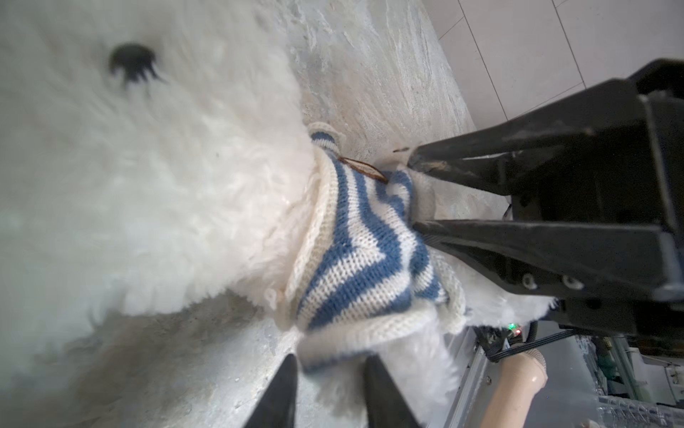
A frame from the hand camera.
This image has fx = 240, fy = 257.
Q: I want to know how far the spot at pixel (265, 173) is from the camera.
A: 84 mm
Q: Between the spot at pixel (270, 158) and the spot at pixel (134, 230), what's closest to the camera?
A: the spot at pixel (134, 230)
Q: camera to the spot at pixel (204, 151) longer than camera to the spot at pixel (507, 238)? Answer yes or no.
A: no
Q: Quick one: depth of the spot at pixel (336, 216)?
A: 103 mm
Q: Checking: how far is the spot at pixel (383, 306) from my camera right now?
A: 91 mm
